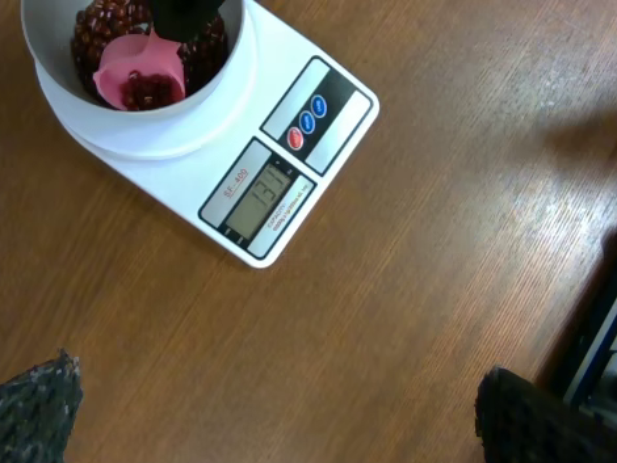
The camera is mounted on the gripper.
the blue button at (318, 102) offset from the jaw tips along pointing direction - 24.4 cm
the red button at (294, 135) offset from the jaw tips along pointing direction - 23.1 cm
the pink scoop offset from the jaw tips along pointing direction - 17.5 cm
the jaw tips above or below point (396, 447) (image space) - above
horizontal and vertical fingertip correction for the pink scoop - left by 7.7 cm, then up by 6.1 cm
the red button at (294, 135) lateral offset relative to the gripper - right by 0.7 cm
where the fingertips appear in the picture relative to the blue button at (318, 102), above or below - below
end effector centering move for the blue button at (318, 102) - right by 2.3 cm, then up by 2.4 cm
